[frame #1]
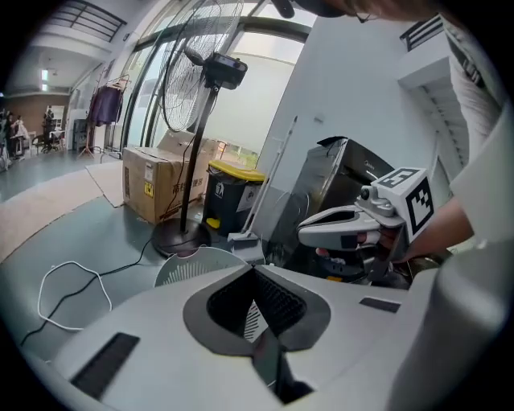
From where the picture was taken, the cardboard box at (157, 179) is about 0.61 m away.
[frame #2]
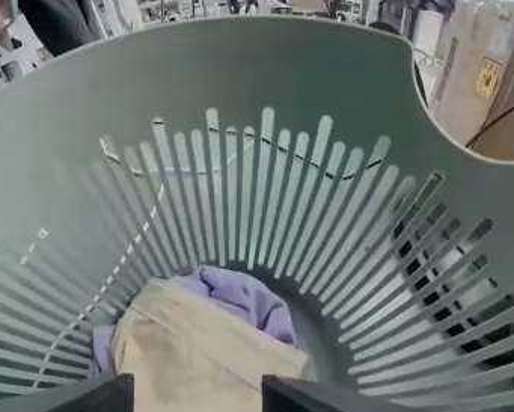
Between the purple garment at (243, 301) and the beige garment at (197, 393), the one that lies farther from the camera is the purple garment.
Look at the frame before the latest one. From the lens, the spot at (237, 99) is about 1.16 m away.
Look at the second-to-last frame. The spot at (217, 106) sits 1.21 m from the camera.
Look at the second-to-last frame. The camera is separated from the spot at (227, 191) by 0.82 m.
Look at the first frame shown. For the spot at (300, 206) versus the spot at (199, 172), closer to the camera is the spot at (300, 206).
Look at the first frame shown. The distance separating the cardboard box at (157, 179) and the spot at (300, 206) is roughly 0.84 m.
